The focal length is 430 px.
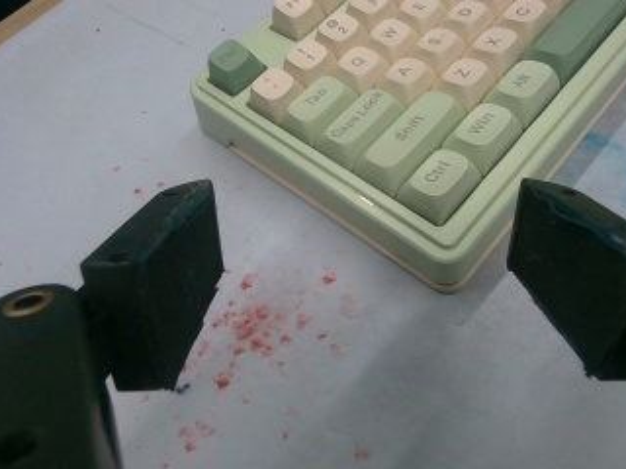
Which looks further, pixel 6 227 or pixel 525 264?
pixel 6 227

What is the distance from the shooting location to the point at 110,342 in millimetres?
79

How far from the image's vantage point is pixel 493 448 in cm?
11.3

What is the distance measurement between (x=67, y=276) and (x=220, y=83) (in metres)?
0.107

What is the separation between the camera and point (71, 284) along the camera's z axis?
0.621 feet

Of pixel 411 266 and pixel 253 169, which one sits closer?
pixel 411 266

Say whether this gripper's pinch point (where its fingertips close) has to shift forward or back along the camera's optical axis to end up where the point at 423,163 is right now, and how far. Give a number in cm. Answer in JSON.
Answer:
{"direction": "forward", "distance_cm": 3.1}

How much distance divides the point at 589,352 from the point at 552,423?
0.046m

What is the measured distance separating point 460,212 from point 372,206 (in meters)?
0.028

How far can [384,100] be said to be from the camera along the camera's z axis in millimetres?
149

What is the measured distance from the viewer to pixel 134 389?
0.082 meters

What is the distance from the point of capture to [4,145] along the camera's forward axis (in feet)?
0.855

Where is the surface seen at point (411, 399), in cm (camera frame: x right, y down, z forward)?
(3.0, 5.0, 12.6)

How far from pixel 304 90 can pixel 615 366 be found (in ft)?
0.442

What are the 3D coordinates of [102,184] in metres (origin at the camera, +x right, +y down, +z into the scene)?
(-0.104, -0.025, 0.218)

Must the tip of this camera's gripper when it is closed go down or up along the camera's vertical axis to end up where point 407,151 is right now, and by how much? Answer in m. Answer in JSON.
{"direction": "up", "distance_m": 0.022}

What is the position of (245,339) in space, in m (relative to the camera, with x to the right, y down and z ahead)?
(-0.023, 0.037, 0.152)

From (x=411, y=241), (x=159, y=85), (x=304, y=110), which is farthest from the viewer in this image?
(x=159, y=85)

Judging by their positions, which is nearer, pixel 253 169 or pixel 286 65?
pixel 286 65

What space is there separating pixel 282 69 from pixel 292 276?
83 mm

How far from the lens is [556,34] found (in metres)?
0.145

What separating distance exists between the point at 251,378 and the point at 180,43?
21.4cm

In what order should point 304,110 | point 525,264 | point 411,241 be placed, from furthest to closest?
point 304,110 → point 411,241 → point 525,264

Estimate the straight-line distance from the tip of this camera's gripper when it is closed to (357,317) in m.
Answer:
0.049

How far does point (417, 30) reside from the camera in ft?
0.544

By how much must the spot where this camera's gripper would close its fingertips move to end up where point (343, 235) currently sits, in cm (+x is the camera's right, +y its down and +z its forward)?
(-0.1, 0.5, 5.5)

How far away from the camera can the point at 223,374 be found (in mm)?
148
